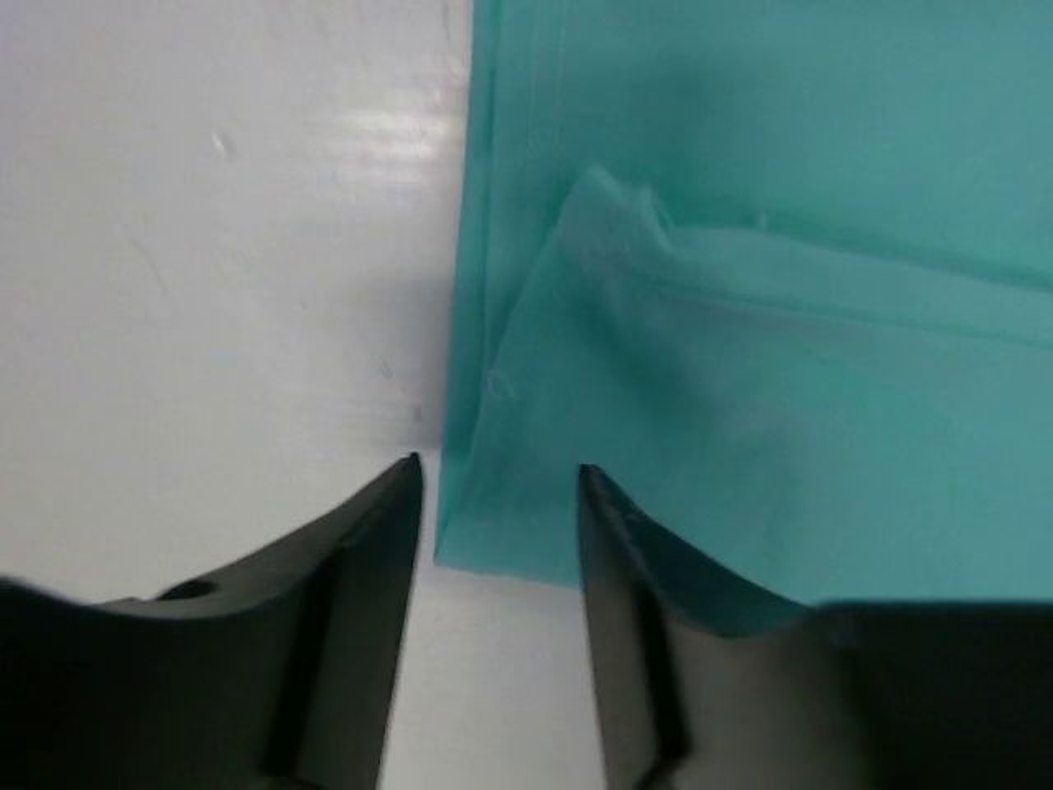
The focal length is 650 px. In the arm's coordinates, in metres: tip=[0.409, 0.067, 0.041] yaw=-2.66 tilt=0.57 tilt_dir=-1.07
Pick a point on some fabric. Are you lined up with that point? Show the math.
Fabric: at (820, 410)
Going straight down, the gripper lands at: (504, 436)
Error right in the image ≈ 0.084 m
Error up in the image ≈ 0.008 m
Image right, in the arm's axes = (cos(yaw), sin(yaw)) = (cos(-2.66), sin(-2.66)) = (-0.886, -0.463)
Image up, in the arm's axes = (-sin(yaw), cos(yaw)) = (0.463, -0.886)
Move = error right × image right + error up × image up = 0.084 × (-0.886, -0.463) + 0.008 × (0.463, -0.886) = (-0.071, -0.046) m
Target = tip + move = (0.409, 0.067) + (-0.071, -0.046) = (0.338, 0.021) m
Length of the move = √((-0.071)² + (-0.046)²) = 0.085 m
Lined up (within 0.02 m)? 0.085 ≥ 0.02, so no
